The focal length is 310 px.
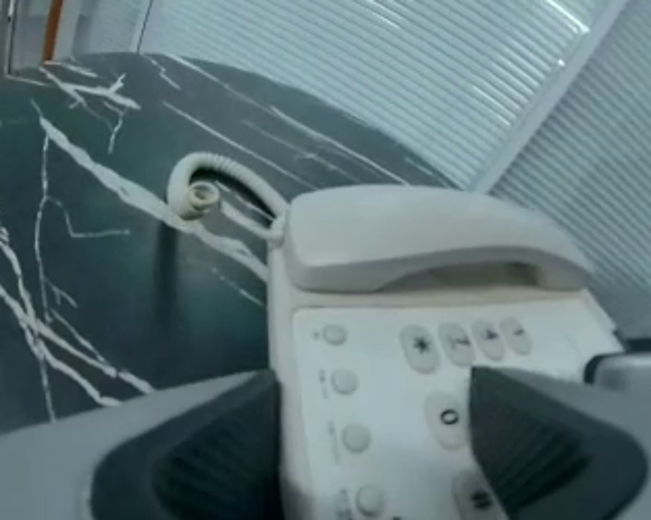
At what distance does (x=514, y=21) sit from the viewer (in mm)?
502

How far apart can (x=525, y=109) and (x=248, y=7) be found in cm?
75.5

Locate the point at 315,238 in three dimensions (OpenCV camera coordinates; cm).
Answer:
(-0.4, -0.8, 11.1)

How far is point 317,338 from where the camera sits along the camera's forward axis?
0.106m

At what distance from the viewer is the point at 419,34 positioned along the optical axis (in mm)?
588

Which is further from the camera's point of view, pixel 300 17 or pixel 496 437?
pixel 300 17

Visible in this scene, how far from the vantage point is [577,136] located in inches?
22.76

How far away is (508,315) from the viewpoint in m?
0.116

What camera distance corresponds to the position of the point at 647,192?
56.3cm

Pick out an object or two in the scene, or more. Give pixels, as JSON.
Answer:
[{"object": "coiled cord", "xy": [215, 192]}, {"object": "round marble table", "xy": [42, 231]}]

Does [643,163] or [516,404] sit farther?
[643,163]

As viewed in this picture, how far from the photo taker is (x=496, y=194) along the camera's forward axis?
71.6 centimetres

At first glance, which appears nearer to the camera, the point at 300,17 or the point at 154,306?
the point at 154,306

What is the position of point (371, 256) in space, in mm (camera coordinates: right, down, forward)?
(16, -1, 106)

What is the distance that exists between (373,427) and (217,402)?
4.8 cm

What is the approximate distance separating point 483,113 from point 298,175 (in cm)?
54.8

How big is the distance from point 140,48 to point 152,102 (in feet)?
2.690

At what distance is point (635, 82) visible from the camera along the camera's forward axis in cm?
45.7
